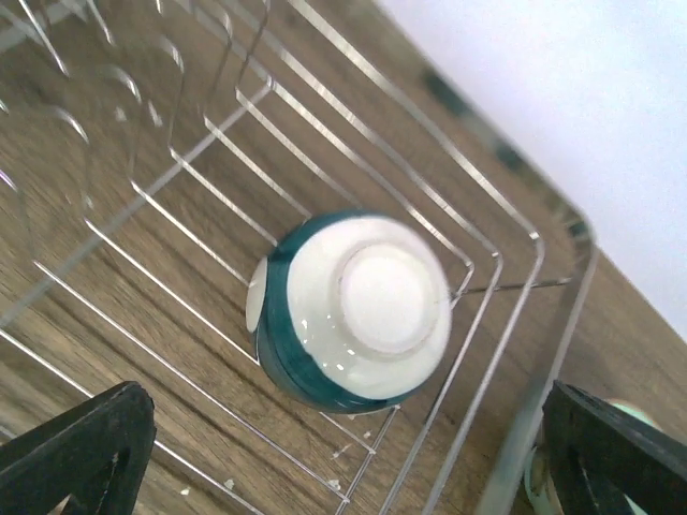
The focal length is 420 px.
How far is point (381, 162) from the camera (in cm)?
33.6
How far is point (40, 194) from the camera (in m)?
0.233
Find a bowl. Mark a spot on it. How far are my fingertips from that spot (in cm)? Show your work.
Where the fingertips would meet: pixel (348, 408), depth ≈ 9.5 cm
Bowl: pixel (349, 299), depth ≈ 19.3 cm
Ahead = object depth - fingertip depth = 19.3 - 9.5 = 9.8 cm
Right of the fingertips ≈ 0.2 cm
Down from the fingertips ≈ -1.5 cm
Straight-line distance = √(ahead² + right² + down²) = √(9.8² + 0.2² + (-1.5)²) = 9.9 cm
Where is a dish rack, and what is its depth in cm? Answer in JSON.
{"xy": [196, 86], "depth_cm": 28.9}
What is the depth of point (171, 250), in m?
0.253
